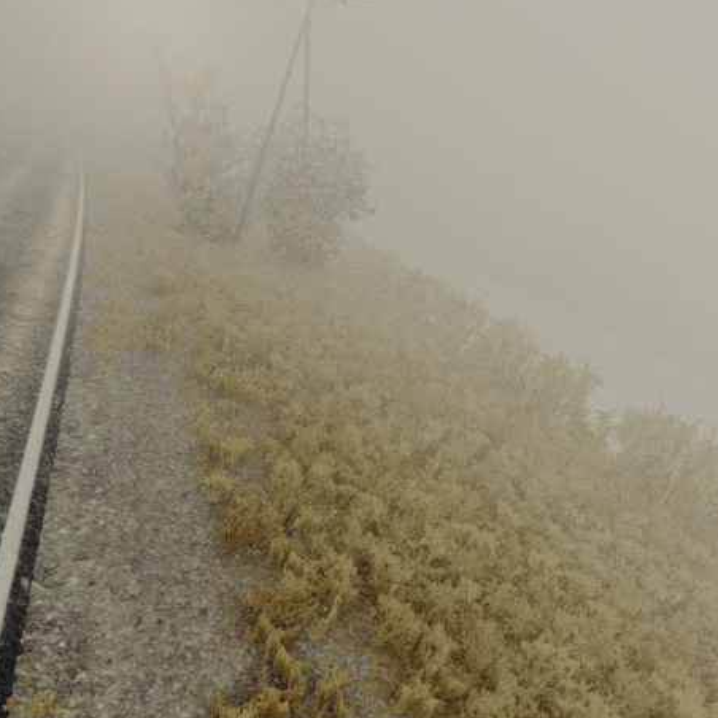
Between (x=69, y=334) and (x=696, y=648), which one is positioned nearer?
(x=696, y=648)

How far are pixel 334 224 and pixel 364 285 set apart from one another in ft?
11.7

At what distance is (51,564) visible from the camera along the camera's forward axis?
207 inches

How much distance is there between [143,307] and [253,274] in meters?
7.46

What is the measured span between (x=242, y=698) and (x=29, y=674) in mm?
1806

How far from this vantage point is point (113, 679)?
4.42 m

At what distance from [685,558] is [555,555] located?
3873 mm

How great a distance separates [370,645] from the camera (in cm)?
572

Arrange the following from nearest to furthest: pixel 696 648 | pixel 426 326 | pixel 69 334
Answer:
1. pixel 696 648
2. pixel 69 334
3. pixel 426 326

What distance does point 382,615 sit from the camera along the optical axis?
626cm

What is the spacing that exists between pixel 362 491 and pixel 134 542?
372cm

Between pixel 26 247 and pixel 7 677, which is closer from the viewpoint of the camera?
pixel 7 677

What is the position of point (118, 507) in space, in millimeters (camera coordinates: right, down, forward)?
(-3036, 1883, 6380)

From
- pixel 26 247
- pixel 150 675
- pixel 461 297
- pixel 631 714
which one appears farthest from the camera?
pixel 461 297

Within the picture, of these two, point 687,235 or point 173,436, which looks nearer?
point 173,436

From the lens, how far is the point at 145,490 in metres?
6.84

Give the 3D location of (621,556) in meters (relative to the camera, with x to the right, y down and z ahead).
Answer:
(4.85, 3.65, 9.20)

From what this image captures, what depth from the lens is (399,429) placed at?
1143 cm

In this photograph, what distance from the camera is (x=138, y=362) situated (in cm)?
1030

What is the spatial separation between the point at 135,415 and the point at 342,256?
24485 millimetres

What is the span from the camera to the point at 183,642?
495 cm

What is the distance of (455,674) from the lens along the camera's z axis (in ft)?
19.1
